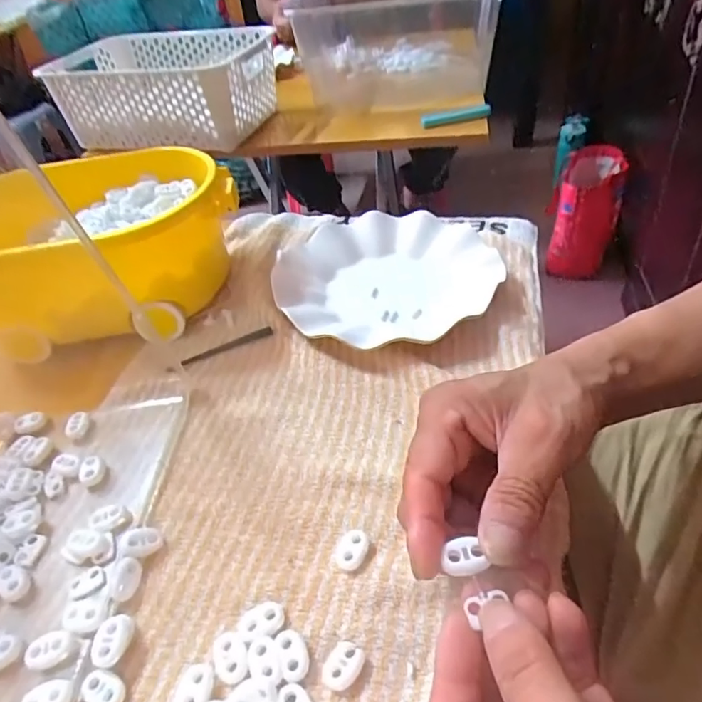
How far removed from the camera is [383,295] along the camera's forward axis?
45.2 centimetres

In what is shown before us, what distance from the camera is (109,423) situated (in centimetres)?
38.3

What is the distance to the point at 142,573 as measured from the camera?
0.295m

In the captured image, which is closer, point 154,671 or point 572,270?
point 154,671

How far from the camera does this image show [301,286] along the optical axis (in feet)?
1.517

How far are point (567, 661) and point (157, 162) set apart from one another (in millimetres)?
482

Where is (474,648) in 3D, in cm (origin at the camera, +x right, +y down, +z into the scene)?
(4.7, 11.4, 20.7)

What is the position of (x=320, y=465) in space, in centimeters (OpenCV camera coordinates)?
(-1.9, 7.2, 33.8)

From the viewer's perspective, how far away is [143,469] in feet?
1.142

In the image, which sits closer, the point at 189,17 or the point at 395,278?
the point at 395,278

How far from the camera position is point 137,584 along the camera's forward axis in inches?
11.42

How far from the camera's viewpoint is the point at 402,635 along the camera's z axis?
261mm

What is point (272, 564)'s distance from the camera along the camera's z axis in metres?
0.294

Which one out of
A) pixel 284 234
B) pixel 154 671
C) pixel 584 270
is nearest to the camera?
pixel 154 671

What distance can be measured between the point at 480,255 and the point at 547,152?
1654 mm

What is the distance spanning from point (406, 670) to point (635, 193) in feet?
3.985

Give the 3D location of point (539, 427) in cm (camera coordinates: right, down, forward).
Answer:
(8.3, 3.4, 23.8)

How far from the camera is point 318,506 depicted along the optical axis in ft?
1.042

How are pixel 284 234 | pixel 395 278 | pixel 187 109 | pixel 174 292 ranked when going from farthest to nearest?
pixel 187 109, pixel 284 234, pixel 395 278, pixel 174 292

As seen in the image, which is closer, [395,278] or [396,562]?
[396,562]

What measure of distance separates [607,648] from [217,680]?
23.9 centimetres

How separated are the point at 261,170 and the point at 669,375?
97.9cm

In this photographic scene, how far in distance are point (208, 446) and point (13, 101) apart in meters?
1.785
